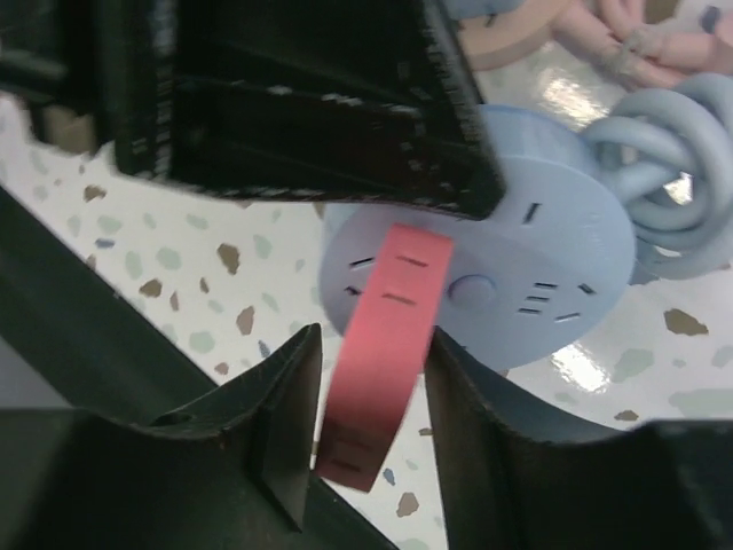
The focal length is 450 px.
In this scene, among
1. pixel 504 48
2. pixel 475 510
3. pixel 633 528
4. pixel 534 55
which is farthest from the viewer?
pixel 534 55

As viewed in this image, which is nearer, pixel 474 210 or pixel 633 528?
pixel 633 528

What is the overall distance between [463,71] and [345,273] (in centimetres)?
6.4

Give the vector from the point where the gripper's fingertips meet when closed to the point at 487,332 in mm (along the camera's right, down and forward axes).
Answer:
(39, -1, 1)

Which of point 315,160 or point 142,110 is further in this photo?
point 315,160

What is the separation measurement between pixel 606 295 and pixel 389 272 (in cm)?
7.9

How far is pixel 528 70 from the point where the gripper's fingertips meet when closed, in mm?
142

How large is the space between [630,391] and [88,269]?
13.54 inches

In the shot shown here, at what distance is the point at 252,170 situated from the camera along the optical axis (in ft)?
0.309

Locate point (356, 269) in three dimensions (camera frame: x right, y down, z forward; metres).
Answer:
(-0.005, -0.004, 0.131)

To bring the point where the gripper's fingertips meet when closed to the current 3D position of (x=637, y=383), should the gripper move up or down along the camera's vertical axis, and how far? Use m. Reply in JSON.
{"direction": "down", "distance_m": 0.031}

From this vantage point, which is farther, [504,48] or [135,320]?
[135,320]

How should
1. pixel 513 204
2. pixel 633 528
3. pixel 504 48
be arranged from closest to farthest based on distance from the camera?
pixel 633 528 < pixel 513 204 < pixel 504 48

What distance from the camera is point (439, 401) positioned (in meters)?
0.109

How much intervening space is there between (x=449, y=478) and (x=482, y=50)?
160 mm

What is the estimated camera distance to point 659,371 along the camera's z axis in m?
0.213

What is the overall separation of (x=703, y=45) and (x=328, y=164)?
0.510 ft

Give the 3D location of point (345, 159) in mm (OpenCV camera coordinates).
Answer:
(-7, -27, 100)

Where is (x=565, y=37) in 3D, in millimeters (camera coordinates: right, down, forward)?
(80, -103, 188)

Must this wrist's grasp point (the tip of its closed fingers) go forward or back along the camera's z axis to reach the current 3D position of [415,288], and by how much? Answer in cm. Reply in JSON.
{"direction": "back", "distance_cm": 4.9}

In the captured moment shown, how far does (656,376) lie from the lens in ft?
0.702

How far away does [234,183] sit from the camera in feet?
0.302

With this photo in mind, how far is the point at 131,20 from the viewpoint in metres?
0.064

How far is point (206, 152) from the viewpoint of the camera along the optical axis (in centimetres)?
9.0

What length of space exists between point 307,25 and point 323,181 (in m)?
0.031

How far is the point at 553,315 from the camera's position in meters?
0.146

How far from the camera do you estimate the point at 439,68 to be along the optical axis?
86mm
